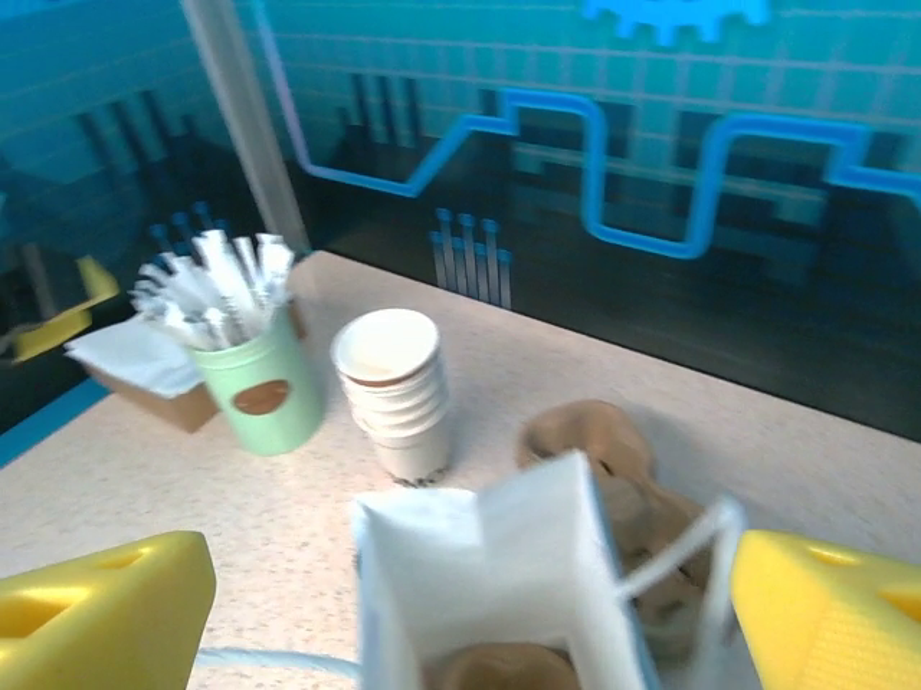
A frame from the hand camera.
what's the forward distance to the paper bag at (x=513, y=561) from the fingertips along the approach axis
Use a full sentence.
The gripper's remaining advance to be level with the paper bag at (x=513, y=561) is 0.155 m.

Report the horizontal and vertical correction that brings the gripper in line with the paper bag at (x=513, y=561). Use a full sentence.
The in-plane displacement between the gripper axis and the paper bag at (x=513, y=561) amounts to 0.025 m to the right and 0.165 m down.

